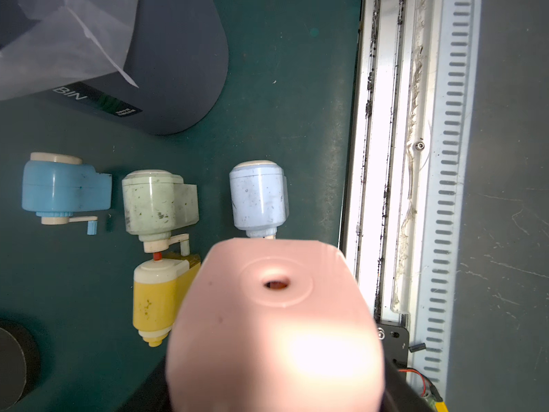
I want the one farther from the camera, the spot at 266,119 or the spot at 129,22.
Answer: the spot at 266,119
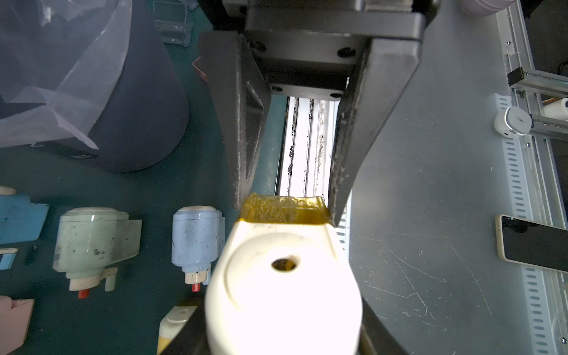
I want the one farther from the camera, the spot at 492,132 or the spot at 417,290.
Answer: the spot at 492,132
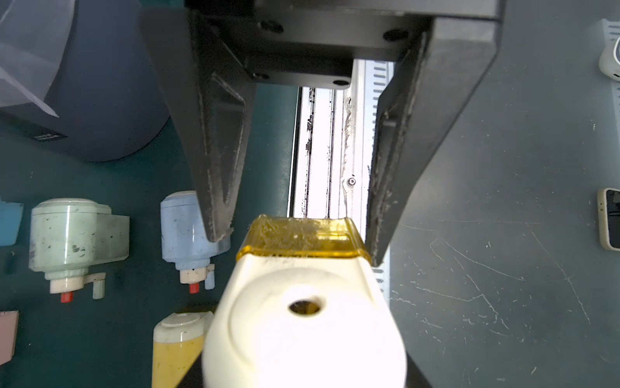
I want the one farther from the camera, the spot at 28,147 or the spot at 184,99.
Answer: the spot at 28,147
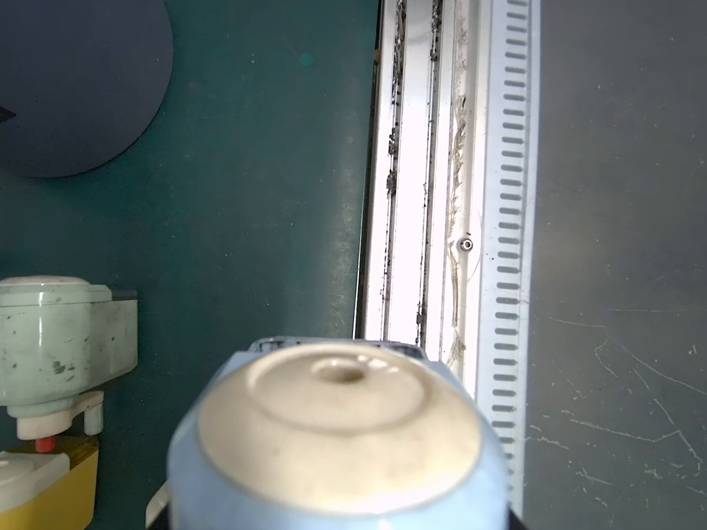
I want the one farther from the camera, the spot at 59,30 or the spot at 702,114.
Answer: the spot at 702,114
